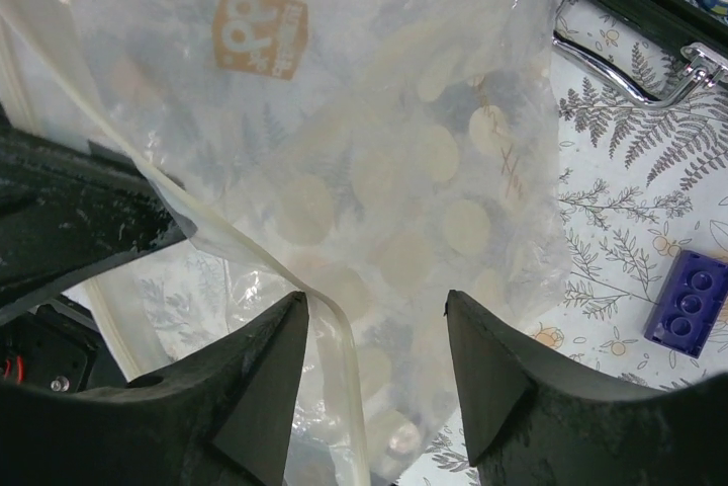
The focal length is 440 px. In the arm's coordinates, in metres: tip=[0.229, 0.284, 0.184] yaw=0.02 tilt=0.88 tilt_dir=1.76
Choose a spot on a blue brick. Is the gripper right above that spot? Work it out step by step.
Blue brick: pixel (701, 278)
Where the gripper would land: (427, 270)
Error right in the picture ≈ 0.179 m
Error up in the picture ≈ -0.004 m
Picture right, in the arm's axes = (cos(yaw), sin(yaw)) = (cos(0.02), sin(0.02)) = (1.000, 0.020)
Picture up, in the arm's axes = (-sin(yaw), cos(yaw)) = (-0.020, 1.000)
Move = error right × picture right + error up × picture up = 0.179 × (1.000, 0.020) + (-0.004) × (-0.020, 1.000) = (0.179, 0.000) m
Goal = tip + move = (0.229, 0.284) + (0.179, 0.000) = (0.408, 0.284) m
Length of the move = √(0.179² + 0.000²) = 0.179 m
Lined up (within 0.02 m)? 0.179 ≥ 0.02, so no
